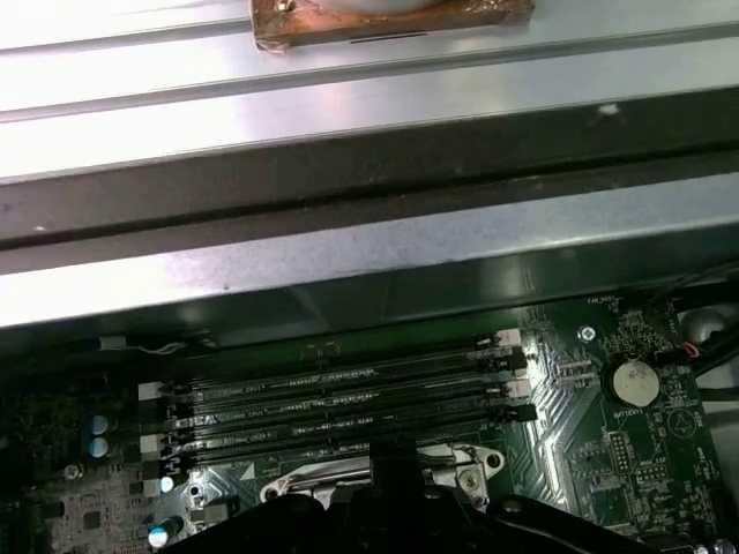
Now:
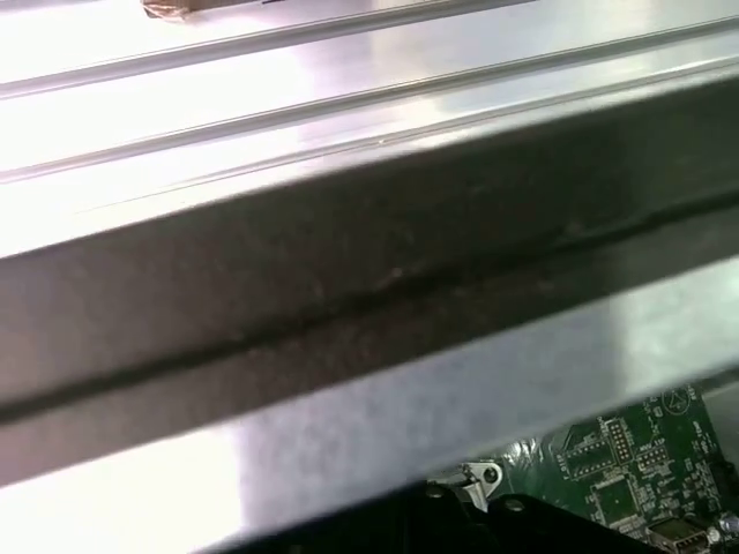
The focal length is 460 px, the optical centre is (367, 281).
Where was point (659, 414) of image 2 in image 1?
[663, 434]
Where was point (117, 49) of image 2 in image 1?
[230, 72]
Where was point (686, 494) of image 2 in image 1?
[682, 514]
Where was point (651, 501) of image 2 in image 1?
[646, 514]
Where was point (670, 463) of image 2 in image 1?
[669, 482]
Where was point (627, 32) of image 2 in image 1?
[676, 86]
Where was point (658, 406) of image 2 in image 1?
[663, 427]
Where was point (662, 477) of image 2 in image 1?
[659, 493]
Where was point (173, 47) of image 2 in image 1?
[274, 74]
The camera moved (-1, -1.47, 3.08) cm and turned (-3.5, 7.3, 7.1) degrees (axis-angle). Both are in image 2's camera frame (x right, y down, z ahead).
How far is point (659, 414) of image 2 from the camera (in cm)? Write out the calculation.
Same point in image 1: (663, 434)
Lens distortion: small
With the camera's turn undone = (663, 434) rotated by (3.5, -7.3, -7.1) degrees = (596, 363)
Disparity in x = 596 - 659 = -63 px
Pixels from centre = 596 - 367 = 229 px
Depth = (focal length * move right - pixels from centre * move ahead) / disparity = (460 * (-1) - 229 * 3.08) / (-63) = (-460 - 705.32) / (-63) = -1165.32 / (-63) = 18.5 cm
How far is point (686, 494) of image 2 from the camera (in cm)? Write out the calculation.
Same point in image 1: (682, 514)
Lens distortion: small
With the camera's turn undone = (682, 514) rotated by (3.5, -7.3, -7.1) degrees = (618, 431)
Disparity in x = 618 - 686 = -68 px
Pixels from centre = 618 - 367 = 251 px
Depth = (focal length * move right - pixels from centre * move ahead) / disparity = (460 * (-1) - 251 * 3.08) / (-68) = (-460 - 773.08) / (-68) = -1233.08 / (-68) = 18.1 cm
